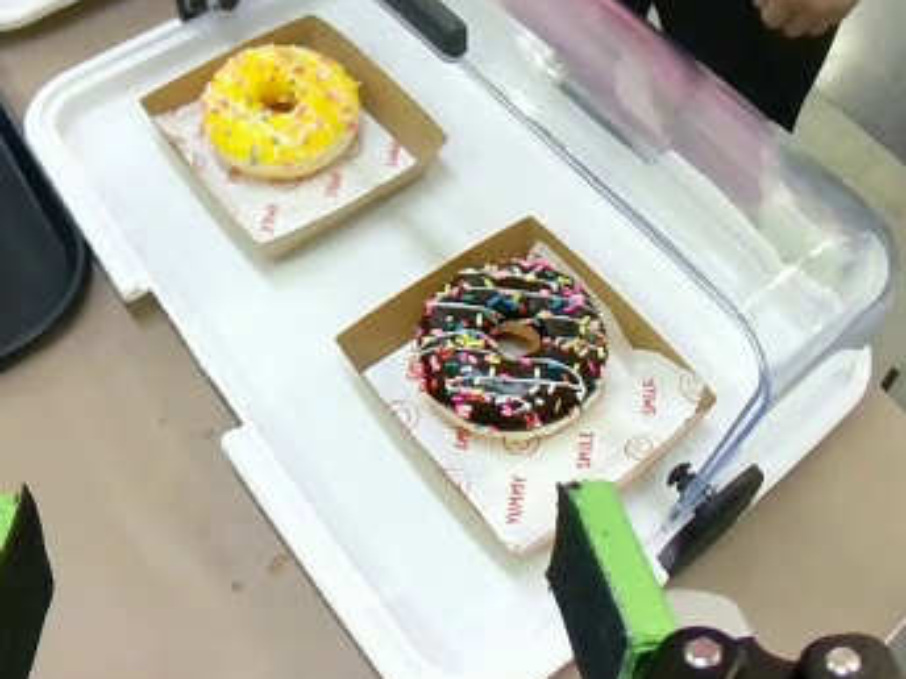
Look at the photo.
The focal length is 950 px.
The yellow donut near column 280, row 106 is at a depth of 0.553 metres.
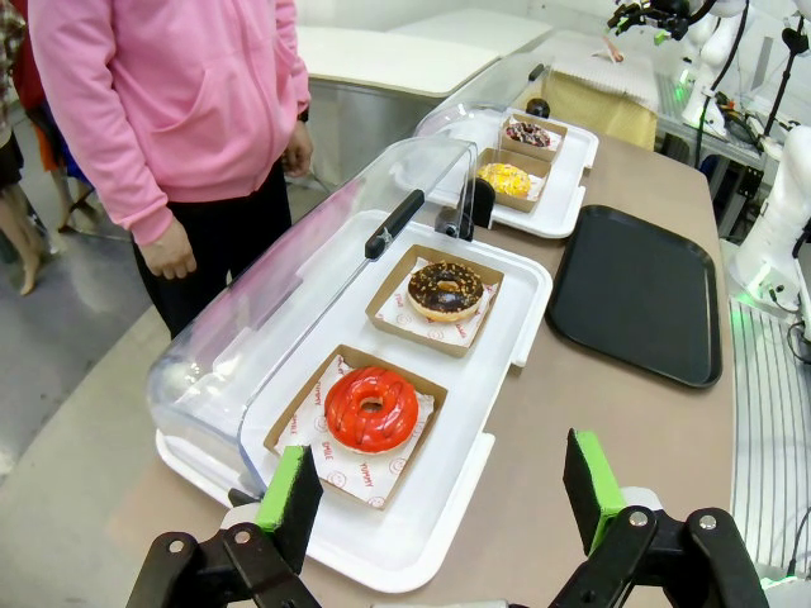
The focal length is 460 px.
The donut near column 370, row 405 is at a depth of 0.454 metres.
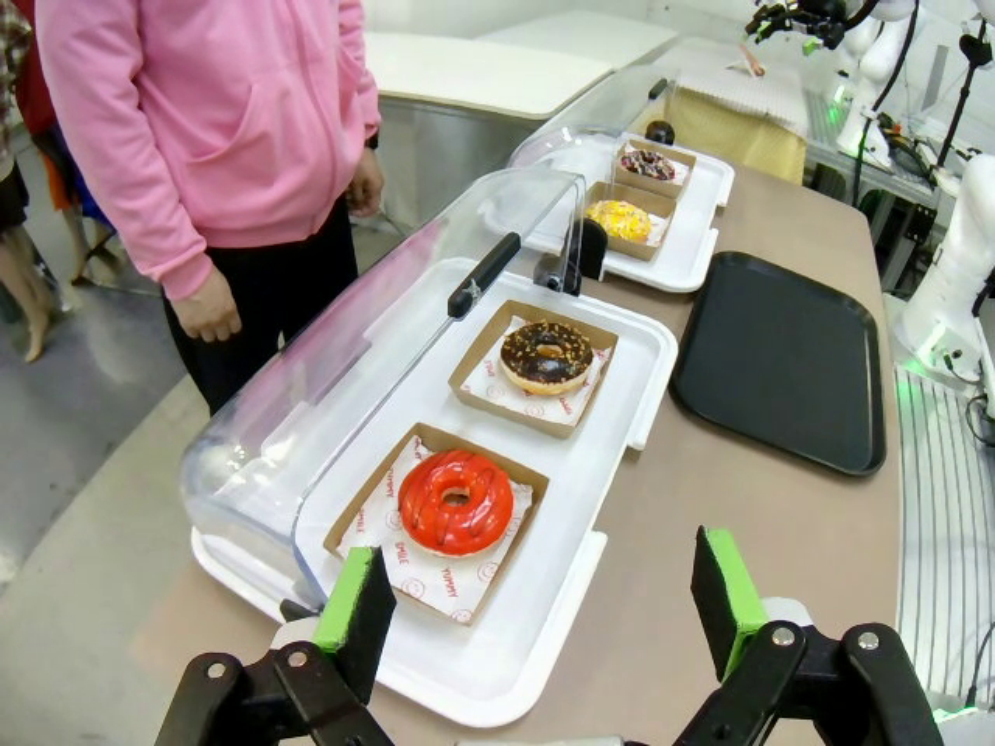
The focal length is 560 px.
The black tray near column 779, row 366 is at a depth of 0.616 metres.
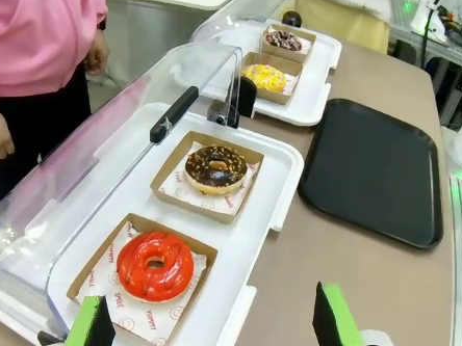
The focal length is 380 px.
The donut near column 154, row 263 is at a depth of 0.462 metres.
